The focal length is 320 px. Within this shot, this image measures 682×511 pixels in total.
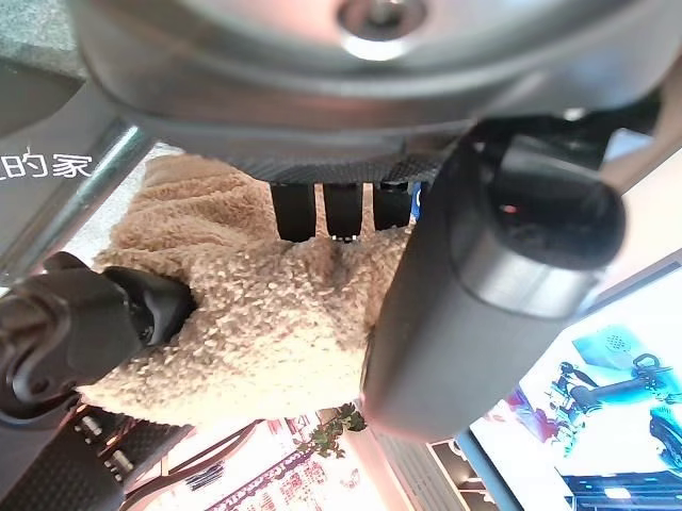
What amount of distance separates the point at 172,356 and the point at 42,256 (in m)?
0.376

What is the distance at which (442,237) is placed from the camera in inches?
2.40

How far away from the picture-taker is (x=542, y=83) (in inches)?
2.00

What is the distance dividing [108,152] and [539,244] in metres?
0.360

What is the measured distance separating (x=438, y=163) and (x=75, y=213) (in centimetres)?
39.0

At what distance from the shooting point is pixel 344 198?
0.108m

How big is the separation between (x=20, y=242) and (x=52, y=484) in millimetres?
319

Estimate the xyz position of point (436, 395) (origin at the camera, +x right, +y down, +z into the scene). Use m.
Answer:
(0.020, 0.033, 0.083)

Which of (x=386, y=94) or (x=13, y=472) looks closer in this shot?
(x=386, y=94)

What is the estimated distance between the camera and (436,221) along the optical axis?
0.205 ft

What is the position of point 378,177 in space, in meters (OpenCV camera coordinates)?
(0.006, -0.023, 0.081)

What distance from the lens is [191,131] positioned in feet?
0.224

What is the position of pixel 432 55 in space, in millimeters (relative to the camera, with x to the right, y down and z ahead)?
(12, -33, 50)

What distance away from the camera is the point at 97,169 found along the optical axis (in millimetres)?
297

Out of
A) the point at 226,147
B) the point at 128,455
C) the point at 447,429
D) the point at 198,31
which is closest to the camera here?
the point at 198,31

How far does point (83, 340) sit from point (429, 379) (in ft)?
0.302

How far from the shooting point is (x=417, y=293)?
7.1cm

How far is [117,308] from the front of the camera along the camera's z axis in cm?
9.4

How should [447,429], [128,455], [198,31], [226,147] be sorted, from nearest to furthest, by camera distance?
[198,31] → [226,147] → [447,429] → [128,455]

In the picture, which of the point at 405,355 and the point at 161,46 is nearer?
the point at 161,46

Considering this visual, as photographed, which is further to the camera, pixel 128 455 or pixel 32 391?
pixel 128 455

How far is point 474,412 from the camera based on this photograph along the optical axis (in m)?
0.087

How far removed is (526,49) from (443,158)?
0.92 inches
